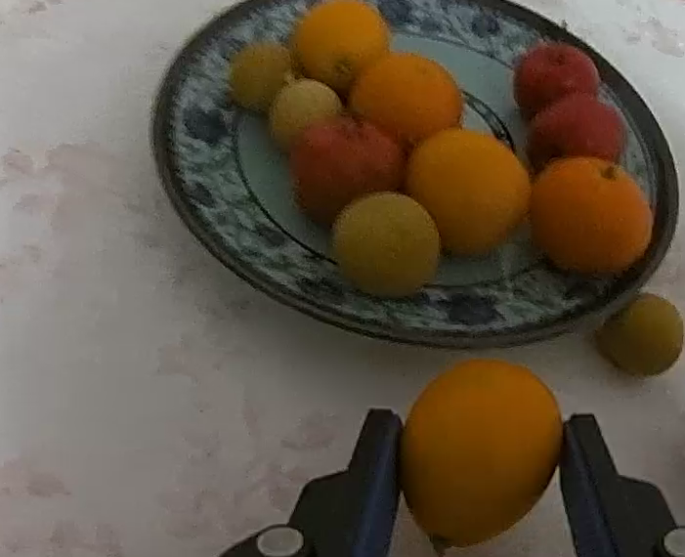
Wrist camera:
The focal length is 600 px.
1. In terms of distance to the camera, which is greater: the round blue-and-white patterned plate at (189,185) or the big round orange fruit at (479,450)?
the round blue-and-white patterned plate
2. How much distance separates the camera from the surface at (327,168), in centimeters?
~15.5 centimeters
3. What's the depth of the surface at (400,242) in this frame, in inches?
~5.7 inches
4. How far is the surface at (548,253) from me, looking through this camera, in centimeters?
~15.8 centimeters
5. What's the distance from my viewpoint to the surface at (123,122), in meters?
~0.198 meters
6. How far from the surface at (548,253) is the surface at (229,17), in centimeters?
~14.4 centimeters
